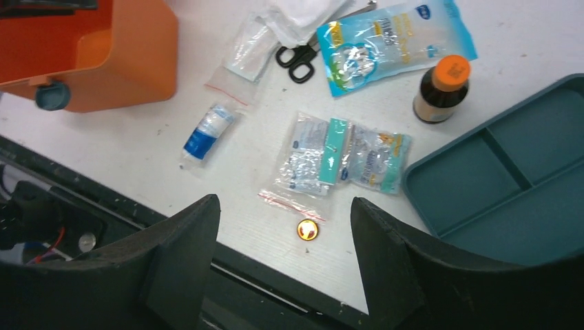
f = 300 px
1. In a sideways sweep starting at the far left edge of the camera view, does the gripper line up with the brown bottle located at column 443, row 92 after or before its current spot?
after
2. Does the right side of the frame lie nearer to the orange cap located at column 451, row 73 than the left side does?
yes
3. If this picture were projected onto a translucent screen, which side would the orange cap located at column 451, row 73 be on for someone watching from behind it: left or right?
left
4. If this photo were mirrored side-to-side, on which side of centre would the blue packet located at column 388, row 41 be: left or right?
left
